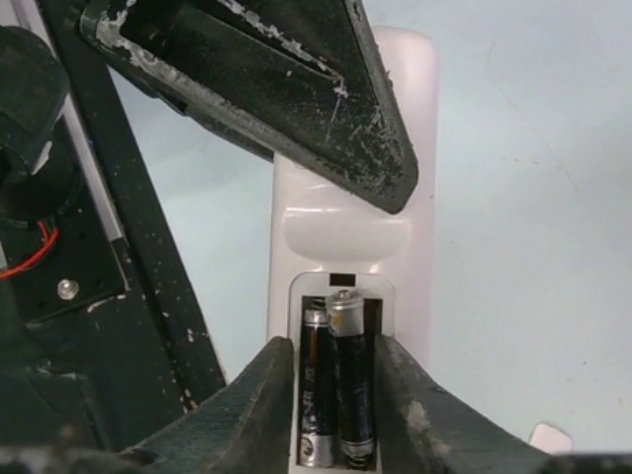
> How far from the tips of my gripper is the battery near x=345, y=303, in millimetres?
12 millimetres
